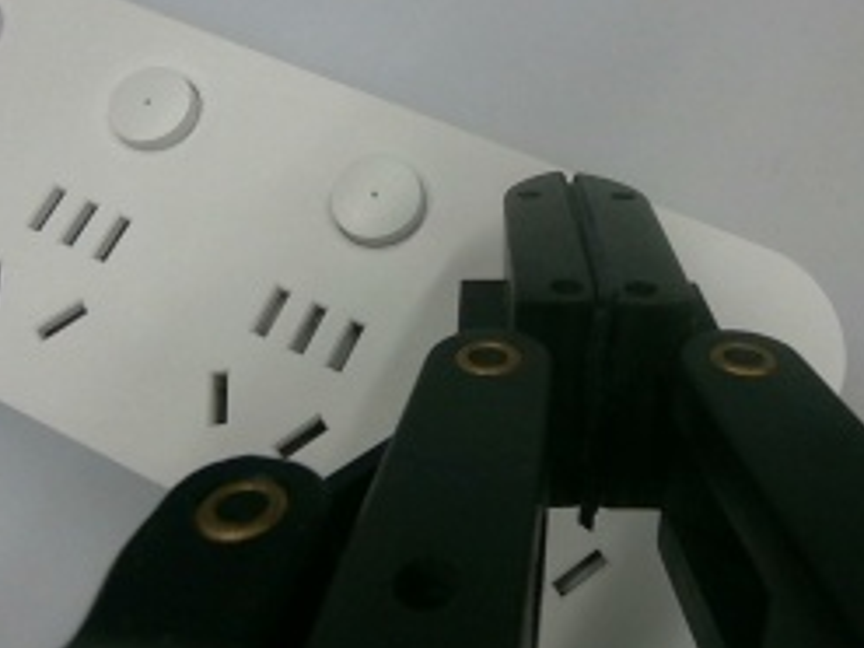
Prompt: If this photo were cut into a left photo and a right photo, which one, right or left, would the power strip mostly fit into?
[a] right
[b] left
Response: [b]

Prompt: Passing an item from the spot of the round button seen at <376, 201> to the spot of the power strip, which image direction does it move: right or left?
[a] left
[b] right
Response: [a]

